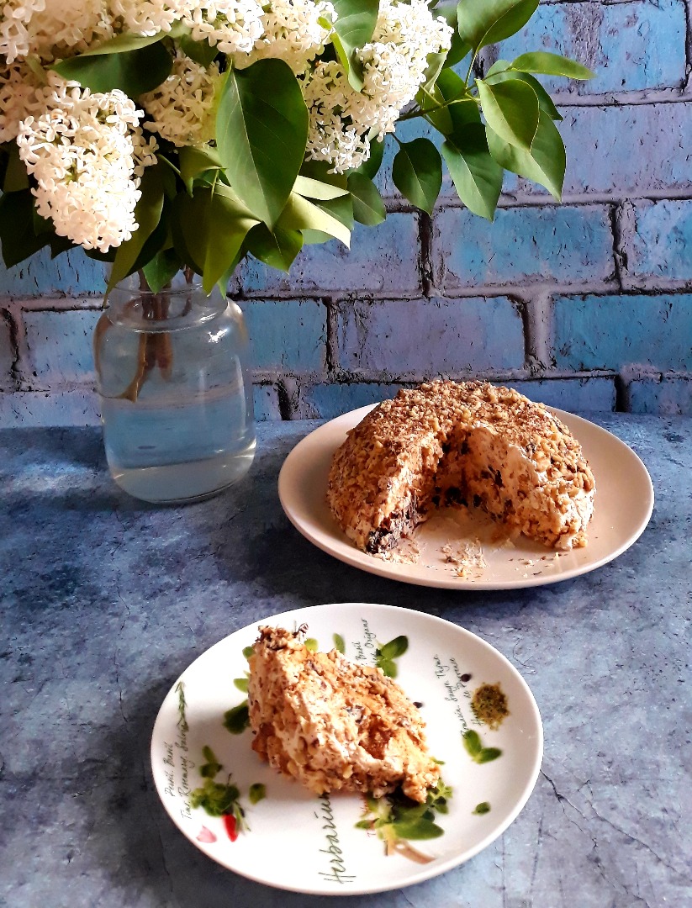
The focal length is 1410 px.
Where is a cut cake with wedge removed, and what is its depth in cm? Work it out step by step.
Pixel: (462, 467)
Edges: (332, 465), (590, 470)
Apparent size = √((590 − 332)² + (470 − 465)²) = 258 px
Actual size ≈ 17.3 cm
Depth = focal length × actual size / apparent size = 1410 × 17.3 / 258 = 94.5 cm
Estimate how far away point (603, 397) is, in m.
1.141
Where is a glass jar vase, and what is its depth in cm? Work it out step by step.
Pixel: (173, 392)
Edges: (162, 290), (186, 500)
Apparent size = √((186 − 162)² + (500 − 290)²) = 211 px
Actual size ≈ 14.5 cm
Depth = focal length × actual size / apparent size = 1410 × 14.5 / 211 = 96.9 cm
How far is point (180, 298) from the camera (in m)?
0.943
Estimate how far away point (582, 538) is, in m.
0.914
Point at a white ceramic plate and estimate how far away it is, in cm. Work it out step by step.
Pixel: (329, 824)
Edges: (157, 785), (541, 728)
Apparent size = √((541 − 157)² + (785 − 728)²) = 388 px
Actual size ≈ 20.7 cm
Depth = focal length × actual size / apparent size = 1410 × 20.7 / 388 = 75.2 cm
